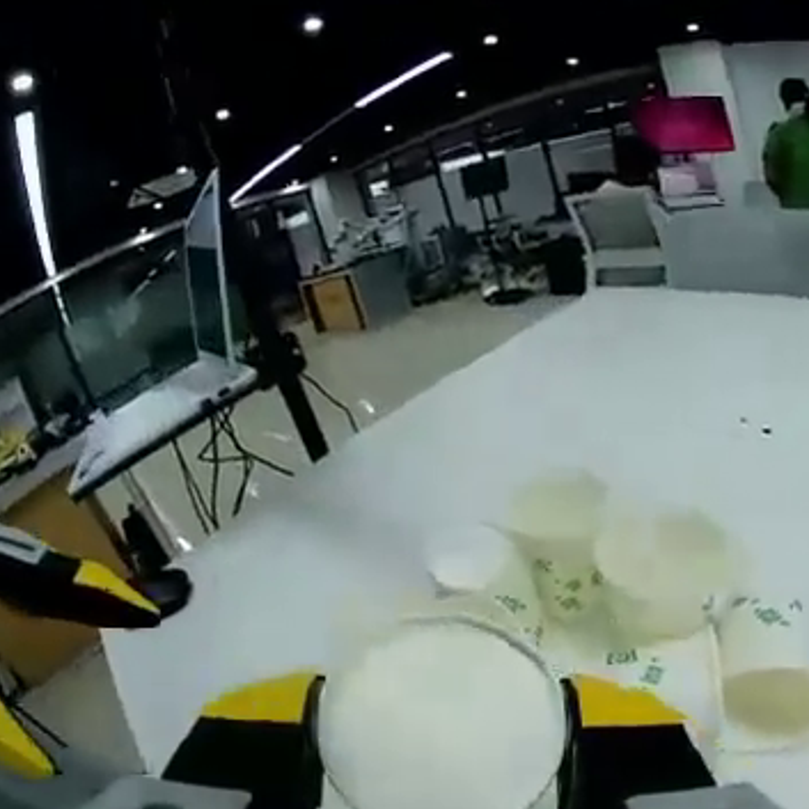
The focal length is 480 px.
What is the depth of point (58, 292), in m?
3.896
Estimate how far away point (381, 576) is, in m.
0.405
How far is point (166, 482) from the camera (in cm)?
272.3
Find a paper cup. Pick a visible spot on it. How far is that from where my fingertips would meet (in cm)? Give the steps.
Where the fingertips would meet: pixel (478, 643), depth ≈ 12.8 cm
Paper cup: pixel (555, 512), depth ≈ 29.0 cm
Ahead = object depth - fingertip depth = 29.0 - 12.8 = 16.2 cm
Right of the fingertips ≈ 6.1 cm
Down from the fingertips ≈ -1.6 cm
Straight-line distance = √(ahead² + right² + down²) = √(16.2² + 6.1² + (-1.6)²) = 17.4 cm
